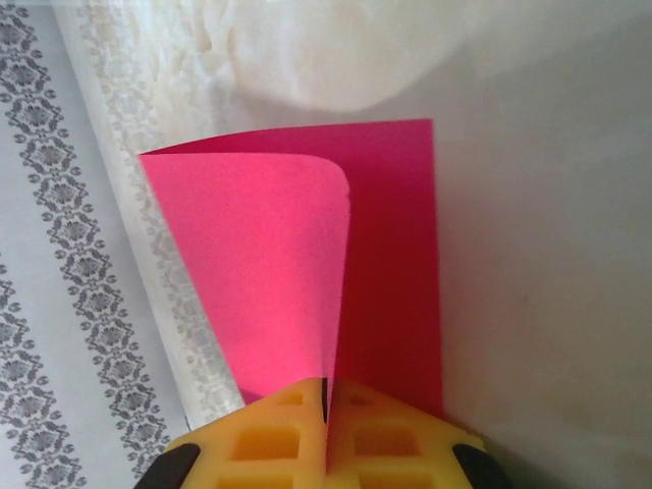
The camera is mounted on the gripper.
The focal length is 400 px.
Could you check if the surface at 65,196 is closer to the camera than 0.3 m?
No
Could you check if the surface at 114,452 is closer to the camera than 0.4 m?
No
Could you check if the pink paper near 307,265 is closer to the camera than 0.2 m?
Yes
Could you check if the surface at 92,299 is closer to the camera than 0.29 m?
No
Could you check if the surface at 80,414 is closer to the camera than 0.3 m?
No
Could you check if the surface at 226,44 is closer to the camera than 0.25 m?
Yes
